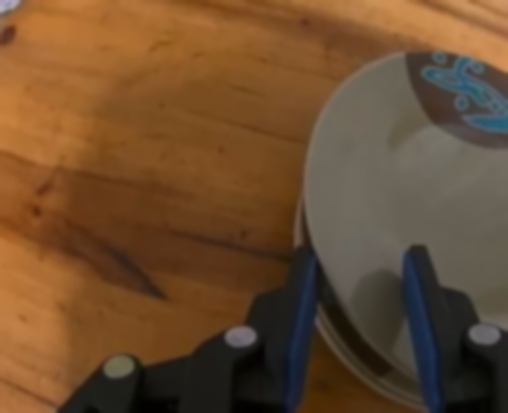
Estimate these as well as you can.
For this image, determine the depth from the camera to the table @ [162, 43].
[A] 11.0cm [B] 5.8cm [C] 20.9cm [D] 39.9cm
C
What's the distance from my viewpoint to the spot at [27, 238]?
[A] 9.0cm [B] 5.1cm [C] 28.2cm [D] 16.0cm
D
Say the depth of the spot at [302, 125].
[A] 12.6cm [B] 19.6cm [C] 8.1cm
B
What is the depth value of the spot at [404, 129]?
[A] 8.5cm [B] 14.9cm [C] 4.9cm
B
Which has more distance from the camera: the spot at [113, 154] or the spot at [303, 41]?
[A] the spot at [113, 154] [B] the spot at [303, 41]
B
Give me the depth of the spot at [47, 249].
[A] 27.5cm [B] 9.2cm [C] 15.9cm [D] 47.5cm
C
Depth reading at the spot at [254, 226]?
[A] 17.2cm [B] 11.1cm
A
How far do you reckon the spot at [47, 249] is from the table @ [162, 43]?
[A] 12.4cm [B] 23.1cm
A
